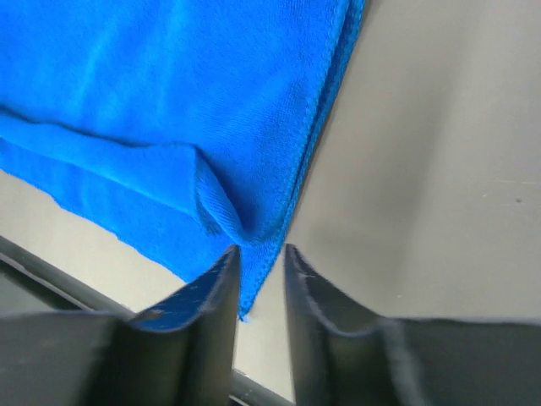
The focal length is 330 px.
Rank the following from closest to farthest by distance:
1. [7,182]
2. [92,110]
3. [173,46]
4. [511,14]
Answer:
1. [511,14]
2. [173,46]
3. [92,110]
4. [7,182]

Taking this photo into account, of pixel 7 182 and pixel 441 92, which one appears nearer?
pixel 441 92

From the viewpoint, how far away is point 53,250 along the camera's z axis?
0.930 feet

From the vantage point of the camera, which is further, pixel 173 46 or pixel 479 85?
pixel 173 46

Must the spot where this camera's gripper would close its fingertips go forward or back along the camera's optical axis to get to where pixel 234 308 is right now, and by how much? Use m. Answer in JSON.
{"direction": "back", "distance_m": 0.033}

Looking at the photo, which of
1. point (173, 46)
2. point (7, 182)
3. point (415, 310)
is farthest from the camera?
point (7, 182)

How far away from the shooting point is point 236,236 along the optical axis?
0.560ft

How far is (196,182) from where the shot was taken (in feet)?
0.58

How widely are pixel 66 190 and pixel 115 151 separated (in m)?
0.07

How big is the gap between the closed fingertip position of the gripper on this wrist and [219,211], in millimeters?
35

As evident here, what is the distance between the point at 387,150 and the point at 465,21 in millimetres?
56

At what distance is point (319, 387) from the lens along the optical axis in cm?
6.2

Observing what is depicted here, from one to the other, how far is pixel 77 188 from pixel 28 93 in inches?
3.46

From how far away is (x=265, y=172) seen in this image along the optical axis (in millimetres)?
172

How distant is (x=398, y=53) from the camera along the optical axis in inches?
5.44

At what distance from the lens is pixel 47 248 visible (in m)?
0.29

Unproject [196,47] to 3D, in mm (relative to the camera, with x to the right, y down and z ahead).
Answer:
(-39, -84, 175)

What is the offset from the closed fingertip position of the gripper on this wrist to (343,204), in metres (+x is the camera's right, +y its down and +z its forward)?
(0.039, -0.021, 0.011)

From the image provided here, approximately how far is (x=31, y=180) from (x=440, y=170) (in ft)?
1.01

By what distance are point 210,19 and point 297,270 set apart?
13.5 cm

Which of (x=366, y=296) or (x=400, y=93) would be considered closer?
(x=400, y=93)

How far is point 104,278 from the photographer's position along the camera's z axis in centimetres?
25.7

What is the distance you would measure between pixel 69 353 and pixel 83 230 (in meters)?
0.26

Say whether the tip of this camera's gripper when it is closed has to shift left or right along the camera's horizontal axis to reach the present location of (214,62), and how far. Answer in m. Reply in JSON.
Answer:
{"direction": "left", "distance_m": 0.026}

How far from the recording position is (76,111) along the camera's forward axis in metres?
0.24

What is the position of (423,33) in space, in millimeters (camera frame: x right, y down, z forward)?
(62, -70, 133)

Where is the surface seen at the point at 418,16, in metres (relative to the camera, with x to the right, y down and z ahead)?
(0.060, -0.077, 0.133)
